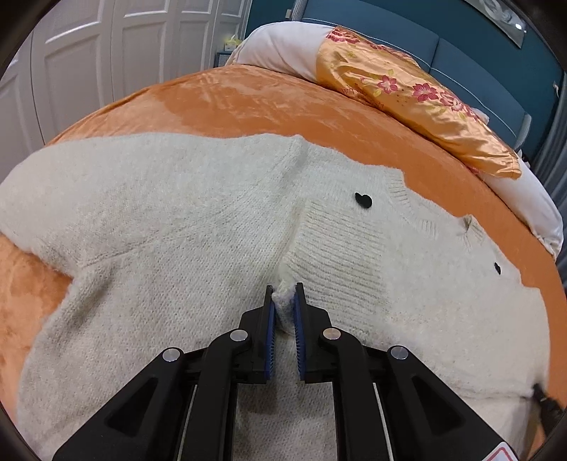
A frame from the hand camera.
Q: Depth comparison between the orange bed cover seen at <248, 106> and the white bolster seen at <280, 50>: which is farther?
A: Farther: the white bolster
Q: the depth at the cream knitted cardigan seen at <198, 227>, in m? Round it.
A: Roughly 0.13 m.
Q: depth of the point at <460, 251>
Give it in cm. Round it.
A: The camera is 18 cm from the point at <460, 251>.
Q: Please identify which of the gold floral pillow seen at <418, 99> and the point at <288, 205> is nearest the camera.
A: The point at <288, 205>, by the look of it.
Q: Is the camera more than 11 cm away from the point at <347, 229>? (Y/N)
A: Y
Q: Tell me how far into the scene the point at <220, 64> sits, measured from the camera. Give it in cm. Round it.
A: Looks like 117 cm.
